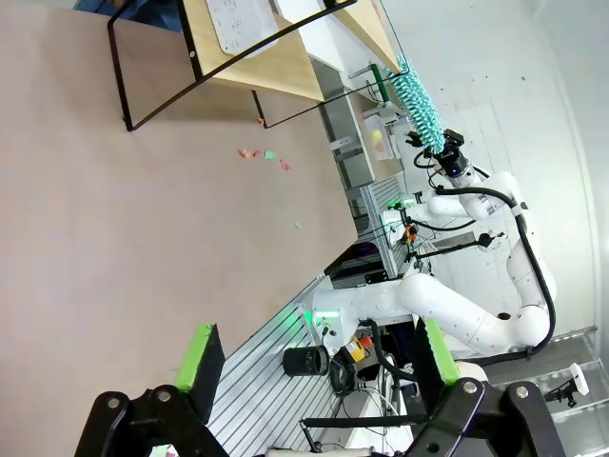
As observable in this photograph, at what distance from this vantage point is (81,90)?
0.369 metres

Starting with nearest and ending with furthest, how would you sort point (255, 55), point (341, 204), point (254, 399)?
point (255, 55) < point (254, 399) < point (341, 204)

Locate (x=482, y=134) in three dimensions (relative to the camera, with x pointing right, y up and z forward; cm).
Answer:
(180.1, 114.6, 318.3)

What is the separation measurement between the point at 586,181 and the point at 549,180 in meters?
0.449

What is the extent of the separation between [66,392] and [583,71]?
375.0 cm

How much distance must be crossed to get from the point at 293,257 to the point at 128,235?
1.371 ft

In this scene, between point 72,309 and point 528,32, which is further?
point 528,32

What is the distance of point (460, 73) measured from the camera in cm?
309.4

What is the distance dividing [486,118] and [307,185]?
3.081m

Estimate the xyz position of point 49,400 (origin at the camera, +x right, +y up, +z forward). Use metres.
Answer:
(-0.278, -0.167, 0.263)

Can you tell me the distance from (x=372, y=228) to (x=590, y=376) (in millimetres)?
2952

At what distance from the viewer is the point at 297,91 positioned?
1.944 feet

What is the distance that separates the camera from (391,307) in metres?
0.981

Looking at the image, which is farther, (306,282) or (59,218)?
(306,282)

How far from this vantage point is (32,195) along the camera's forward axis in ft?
0.976

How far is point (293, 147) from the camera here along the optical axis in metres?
0.905

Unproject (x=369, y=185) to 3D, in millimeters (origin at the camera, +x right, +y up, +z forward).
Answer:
(363, 366, 2096)

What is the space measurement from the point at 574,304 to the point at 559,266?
1.787 feet

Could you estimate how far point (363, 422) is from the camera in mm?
671

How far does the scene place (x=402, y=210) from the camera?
224.2cm

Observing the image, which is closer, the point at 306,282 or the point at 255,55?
the point at 255,55

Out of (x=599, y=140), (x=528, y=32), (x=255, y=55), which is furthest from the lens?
(x=528, y=32)

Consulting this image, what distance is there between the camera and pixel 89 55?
15.05 inches
